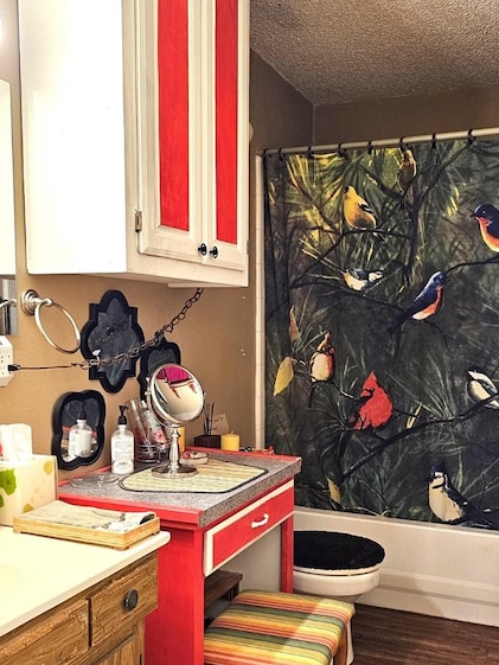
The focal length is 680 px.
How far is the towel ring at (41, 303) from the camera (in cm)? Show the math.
Endpoints: (27, 289), (76, 353)
True span ≈ 21.7 cm
Span in the image = √((76 − 27)² + (353 − 289)²) = 81 px
Distance = focal length × true span / span in the image = 680 × 21.7 / 81 = 182.2 cm
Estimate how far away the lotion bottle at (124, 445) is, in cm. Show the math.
Endpoints: (122, 405), (122, 477)
True span ≈ 21.6 cm
Span in the image = 477 − 405 = 72 px
Distance = focal length × true span / span in the image = 680 × 21.6 / 72 = 204.0 cm
